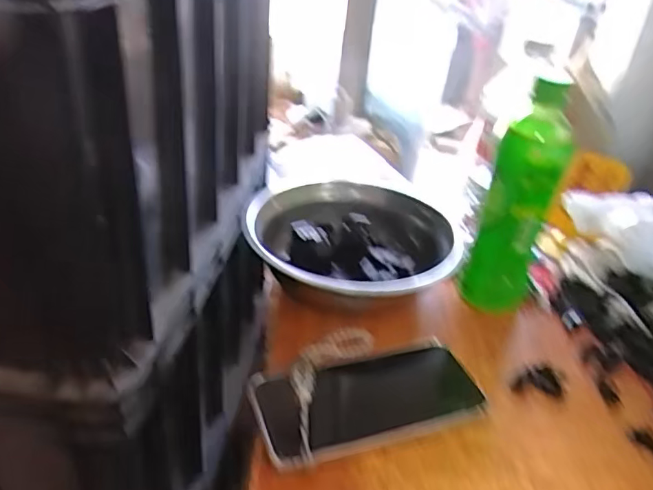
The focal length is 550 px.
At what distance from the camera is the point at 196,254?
567mm

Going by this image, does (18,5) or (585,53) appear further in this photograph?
(585,53)

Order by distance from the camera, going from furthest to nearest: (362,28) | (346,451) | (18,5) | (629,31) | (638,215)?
(629,31)
(362,28)
(638,215)
(346,451)
(18,5)

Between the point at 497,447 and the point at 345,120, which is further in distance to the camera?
the point at 345,120

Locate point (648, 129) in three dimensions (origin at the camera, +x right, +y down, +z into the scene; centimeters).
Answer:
(86.5, -31.2, 147.0)

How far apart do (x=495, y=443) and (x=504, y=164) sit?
0.21 meters

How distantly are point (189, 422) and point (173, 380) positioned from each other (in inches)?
2.24

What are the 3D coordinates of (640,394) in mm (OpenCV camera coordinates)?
(247, 118, 431)

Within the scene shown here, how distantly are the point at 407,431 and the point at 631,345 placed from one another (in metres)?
0.23

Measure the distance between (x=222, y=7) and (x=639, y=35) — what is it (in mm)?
1250

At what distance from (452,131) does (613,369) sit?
1.62 m

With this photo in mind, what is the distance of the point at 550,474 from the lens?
36.9cm

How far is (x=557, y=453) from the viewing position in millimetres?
383

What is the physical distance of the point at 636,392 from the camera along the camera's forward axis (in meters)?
0.43

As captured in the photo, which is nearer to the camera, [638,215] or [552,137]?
[552,137]

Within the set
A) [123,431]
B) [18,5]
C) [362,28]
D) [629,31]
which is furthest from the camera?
[629,31]

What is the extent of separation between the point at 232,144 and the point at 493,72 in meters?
1.30

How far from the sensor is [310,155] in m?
1.00

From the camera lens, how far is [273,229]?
56.7cm

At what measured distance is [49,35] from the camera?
0.27 m

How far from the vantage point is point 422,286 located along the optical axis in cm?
45.4

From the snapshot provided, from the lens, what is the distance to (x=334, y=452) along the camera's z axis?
0.36 meters

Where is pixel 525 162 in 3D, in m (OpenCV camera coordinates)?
(0.159, -0.066, 0.437)
